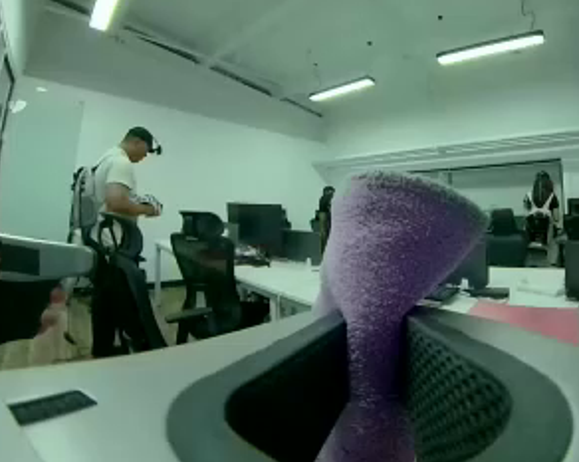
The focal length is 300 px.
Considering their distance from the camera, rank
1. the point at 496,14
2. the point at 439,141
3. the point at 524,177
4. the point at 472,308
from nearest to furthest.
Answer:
1. the point at 472,308
2. the point at 496,14
3. the point at 524,177
4. the point at 439,141

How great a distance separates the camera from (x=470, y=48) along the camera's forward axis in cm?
227.2

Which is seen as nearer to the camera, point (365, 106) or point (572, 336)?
point (572, 336)

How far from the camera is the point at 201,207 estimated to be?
14.832ft

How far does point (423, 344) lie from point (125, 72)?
15.963 feet

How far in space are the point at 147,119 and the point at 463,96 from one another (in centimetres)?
460.3

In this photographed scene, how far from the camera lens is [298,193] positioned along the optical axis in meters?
5.596

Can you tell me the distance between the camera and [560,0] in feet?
5.440

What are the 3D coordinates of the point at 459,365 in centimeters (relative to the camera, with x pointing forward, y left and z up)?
(6.9, -4.1, -3.7)

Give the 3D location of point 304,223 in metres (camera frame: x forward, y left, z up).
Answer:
(5.652, -0.266, 0.141)

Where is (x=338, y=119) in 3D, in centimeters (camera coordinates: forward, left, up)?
(568.6, -91.1, 220.9)

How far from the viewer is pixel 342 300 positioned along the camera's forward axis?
0.334 ft

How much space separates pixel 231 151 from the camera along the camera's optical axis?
4.805m

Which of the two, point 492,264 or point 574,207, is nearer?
point 492,264

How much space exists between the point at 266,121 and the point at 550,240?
4716mm

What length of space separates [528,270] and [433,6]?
2.921 meters

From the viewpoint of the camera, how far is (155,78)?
4.025 metres

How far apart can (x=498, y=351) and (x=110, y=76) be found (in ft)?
15.824

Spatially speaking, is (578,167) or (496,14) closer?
(496,14)

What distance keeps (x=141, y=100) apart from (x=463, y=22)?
4.378 metres

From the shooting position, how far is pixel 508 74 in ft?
9.875

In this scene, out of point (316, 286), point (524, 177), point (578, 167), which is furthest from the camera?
point (524, 177)

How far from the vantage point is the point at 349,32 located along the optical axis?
3.259m
